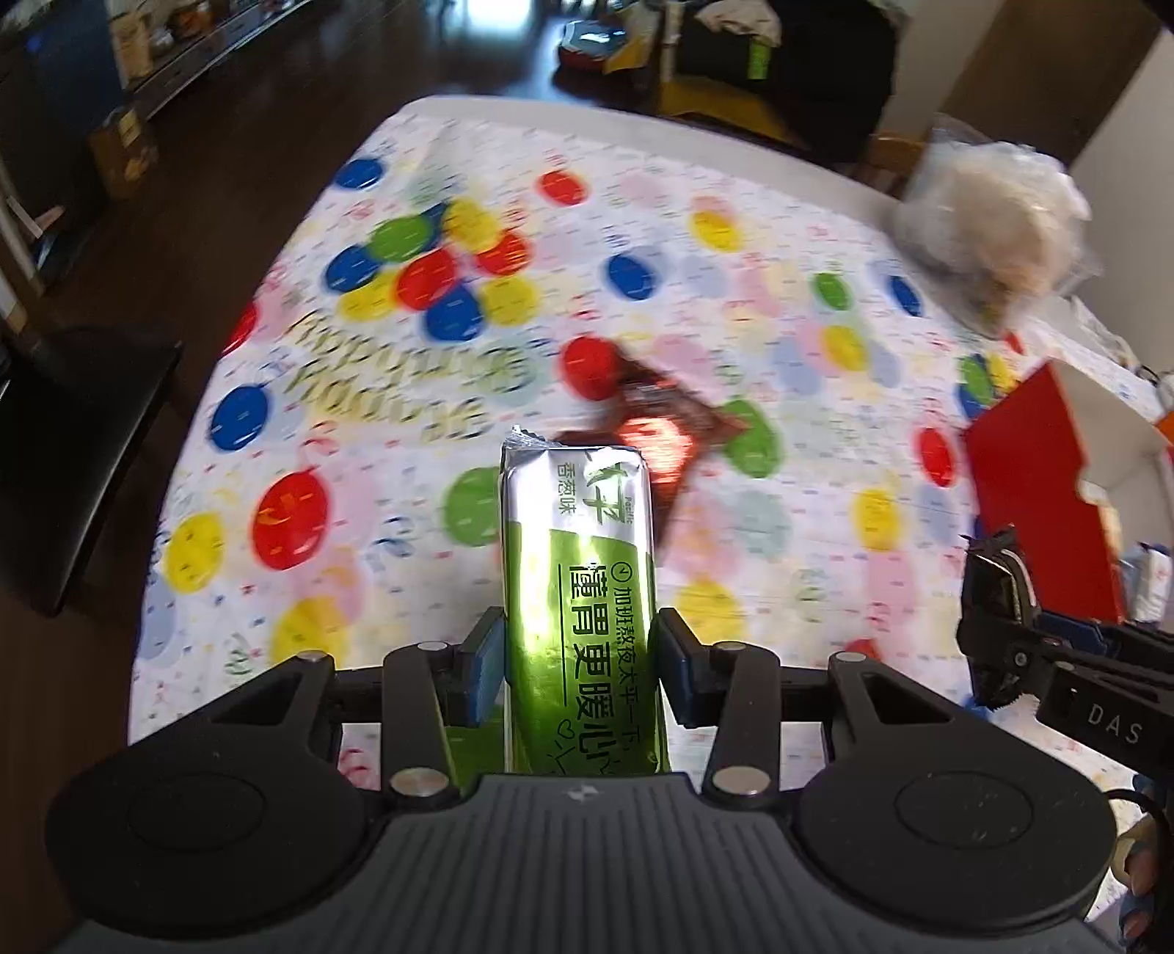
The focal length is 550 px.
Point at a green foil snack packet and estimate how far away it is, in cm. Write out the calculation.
Pixel: (580, 580)
Edges: (505, 607), (654, 598)
Apparent span = √((654 - 505)² + (607 - 598)²) = 149 px
Actual span ≈ 4.0 cm
Depth = focal length · actual span / apparent span = 550 · 4.0 / 149 = 14.8 cm
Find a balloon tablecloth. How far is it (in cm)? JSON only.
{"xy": [661, 243], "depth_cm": 38.5}
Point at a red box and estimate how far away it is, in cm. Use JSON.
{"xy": [1043, 470], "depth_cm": 27.5}
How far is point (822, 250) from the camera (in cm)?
43.0
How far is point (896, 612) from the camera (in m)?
0.289
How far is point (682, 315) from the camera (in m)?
0.355
